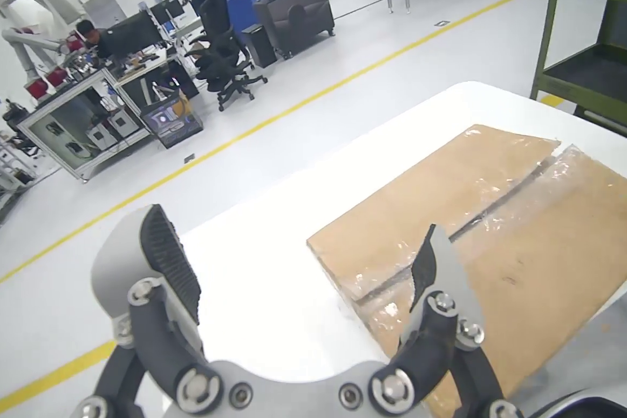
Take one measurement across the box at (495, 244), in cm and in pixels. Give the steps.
Real size ≈ 25.5 cm
Edge pixels: (429, 156), (566, 340)
Size in the image = √((566 − 429)² + (340 − 156)²) = 229 px
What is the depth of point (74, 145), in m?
2.90
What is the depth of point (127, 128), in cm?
297.0
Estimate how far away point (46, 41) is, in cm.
255.4
